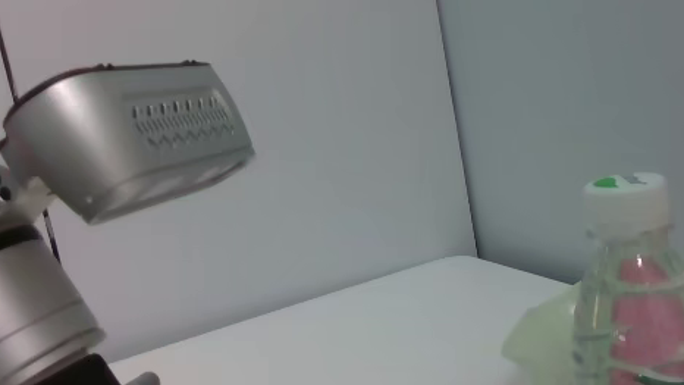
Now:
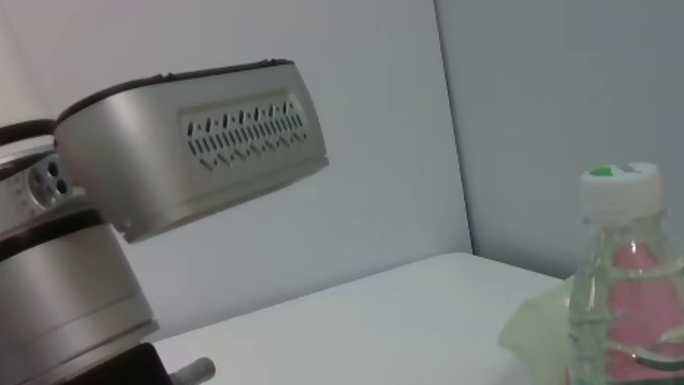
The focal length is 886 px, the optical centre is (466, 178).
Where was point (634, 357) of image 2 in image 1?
[640, 377]
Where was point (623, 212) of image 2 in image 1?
[627, 225]
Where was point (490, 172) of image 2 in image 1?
[495, 175]
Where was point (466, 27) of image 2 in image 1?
[469, 27]
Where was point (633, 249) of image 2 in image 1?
[639, 262]
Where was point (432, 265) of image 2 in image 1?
[436, 269]
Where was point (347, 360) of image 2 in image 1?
[348, 369]
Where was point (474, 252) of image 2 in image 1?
[479, 254]
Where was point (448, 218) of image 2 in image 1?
[452, 221]
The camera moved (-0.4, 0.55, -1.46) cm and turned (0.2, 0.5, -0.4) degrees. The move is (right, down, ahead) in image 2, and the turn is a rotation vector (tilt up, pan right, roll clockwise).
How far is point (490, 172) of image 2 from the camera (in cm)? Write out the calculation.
Same point in image 1: (495, 175)
Lens distortion: small
With the camera's turn undone = (495, 175) rotated by (-0.2, -0.5, 0.4) degrees = (487, 178)
Shift in y = 178 - 172 = 6 px, too small to triangulate
Estimated depth ~ 95.0 cm
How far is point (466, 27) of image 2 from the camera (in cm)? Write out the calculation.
Same point in image 1: (469, 27)
Lens distortion: small
With the camera's turn undone = (469, 27) rotated by (-0.2, -0.5, 0.4) degrees = (462, 30)
Shift in x = 462 - 466 = -4 px, too small to triangulate
Estimated depth ~ 91.9 cm
